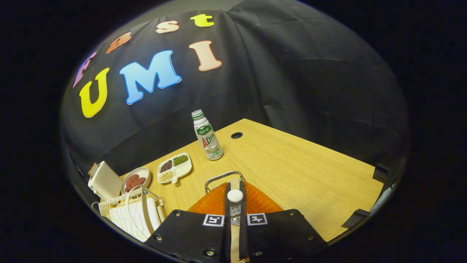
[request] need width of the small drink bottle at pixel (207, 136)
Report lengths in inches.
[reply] 2.3 inches
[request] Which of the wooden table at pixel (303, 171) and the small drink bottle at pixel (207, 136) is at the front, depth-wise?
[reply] the wooden table
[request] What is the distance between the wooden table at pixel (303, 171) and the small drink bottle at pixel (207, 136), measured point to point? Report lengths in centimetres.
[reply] 29.5 centimetres
